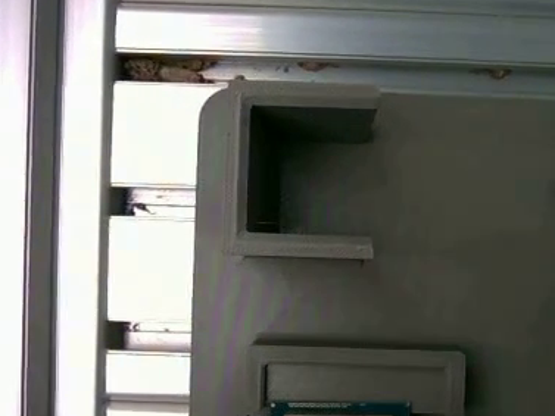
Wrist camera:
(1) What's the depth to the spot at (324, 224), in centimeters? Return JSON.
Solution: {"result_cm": 16.6}
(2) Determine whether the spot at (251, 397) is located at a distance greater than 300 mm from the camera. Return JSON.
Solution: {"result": false}
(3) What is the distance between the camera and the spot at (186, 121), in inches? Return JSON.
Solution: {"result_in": 7.0}
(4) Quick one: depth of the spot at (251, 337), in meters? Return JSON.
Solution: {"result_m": 0.164}
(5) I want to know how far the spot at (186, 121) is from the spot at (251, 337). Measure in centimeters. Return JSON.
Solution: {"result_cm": 6.6}
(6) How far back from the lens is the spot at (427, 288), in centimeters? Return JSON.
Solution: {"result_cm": 16.2}
